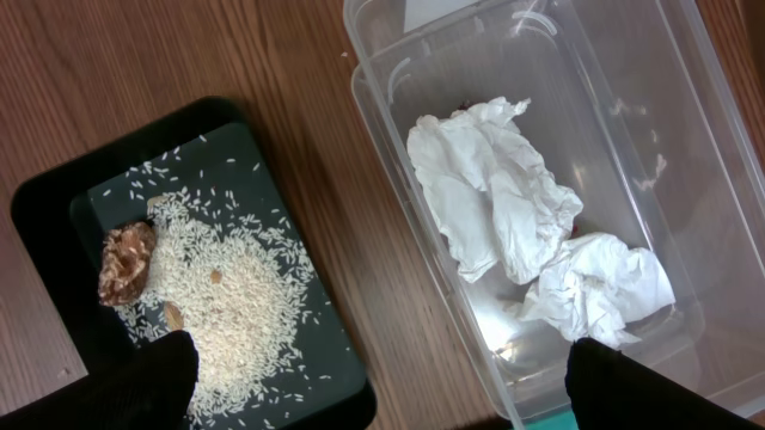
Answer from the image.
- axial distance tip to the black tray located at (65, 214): 20.9 centimetres
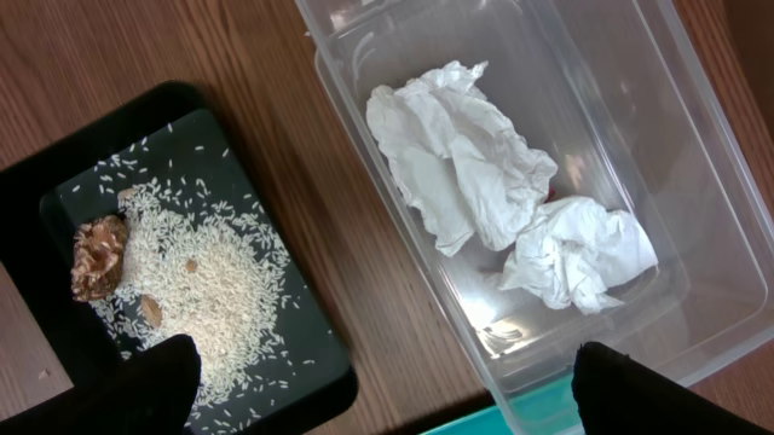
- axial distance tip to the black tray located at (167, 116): 23.9 centimetres
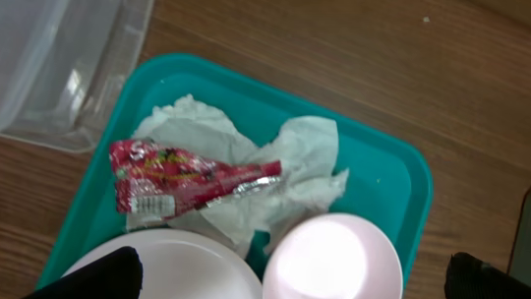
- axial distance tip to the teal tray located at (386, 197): 20.1 centimetres
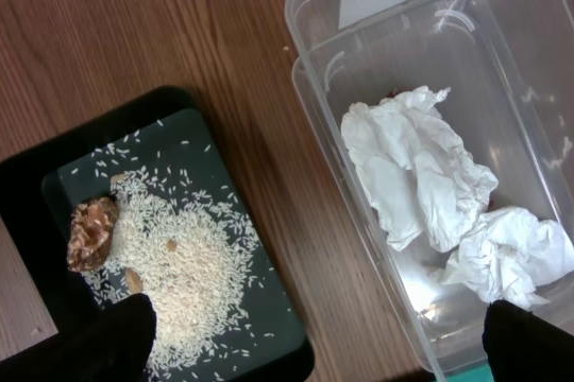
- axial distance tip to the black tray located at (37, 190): 21.0 centimetres
